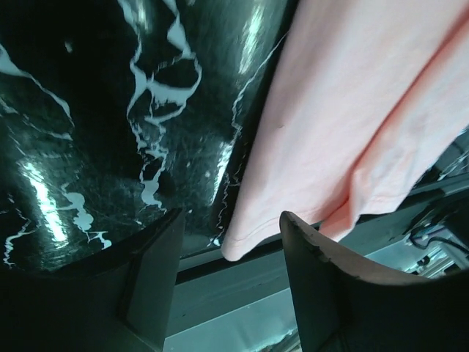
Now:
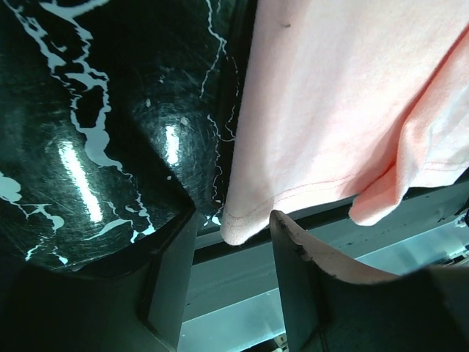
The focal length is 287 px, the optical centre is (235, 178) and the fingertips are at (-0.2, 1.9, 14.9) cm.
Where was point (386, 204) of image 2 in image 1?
[344, 228]
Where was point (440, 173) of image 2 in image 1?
[383, 203]
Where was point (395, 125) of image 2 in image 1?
[347, 172]
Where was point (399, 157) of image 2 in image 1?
[352, 193]
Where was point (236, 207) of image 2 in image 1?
[237, 231]
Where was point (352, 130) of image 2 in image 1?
[318, 176]
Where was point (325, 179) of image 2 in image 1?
[298, 210]
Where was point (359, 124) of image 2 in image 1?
[322, 172]
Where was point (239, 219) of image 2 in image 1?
[239, 241]
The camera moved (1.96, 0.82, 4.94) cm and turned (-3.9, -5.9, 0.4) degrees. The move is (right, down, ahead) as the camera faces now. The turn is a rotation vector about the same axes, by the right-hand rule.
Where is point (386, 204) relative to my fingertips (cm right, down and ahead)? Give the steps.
Match in image 1: (344, 228)
Lens distortion: small
Without the rotation = (344, 228) rotated by (3.9, 5.9, -0.4) degrees = (378, 209)
Shift in x = 378 - 386 = -8 px, too small to triangulate
Depth by eye ~ 16.3 cm
Right of the camera = (x - centre x) * depth / focal length = (386 - 235) * 16.3 / 287 = 8.6 cm
Down from the camera = (y - centre y) * depth / focal length = (204 - 178) * 16.3 / 287 = 1.5 cm
Offset = (right, down, depth) - fingertips = (8.6, 1.5, 16.3) - (-0.2, 1.9, 14.9) = (8.8, -0.4, 1.4) cm
If I closed now, would that point be between the fingertips? no
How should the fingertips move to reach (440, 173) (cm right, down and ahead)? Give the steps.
Match in image 1: (383, 203)
Lens distortion: small
Without the rotation = (383, 203) rotated by (3.9, 5.9, -0.4) degrees = (422, 183)
Shift in x = 422 - 440 = -18 px
Pixels from centre = 422 - 235 = 187 px
Depth = (focal length * move right - pixels from centre * move ahead) / shift = (287 * 1.96 - 187 * 4.94) / (-18) = (562.52 - 923.78) / (-18) = -361.26 / (-18) = 20.1 cm
Right of the camera ~ 14.5 cm
Down from the camera ~ -0.4 cm
Offset = (right, down, depth) - fingertips = (14.5, -0.4, 20.1) - (-0.2, 1.9, 14.9) = (14.7, -2.3, 5.2) cm
If I closed now, would that point be between the fingertips? no
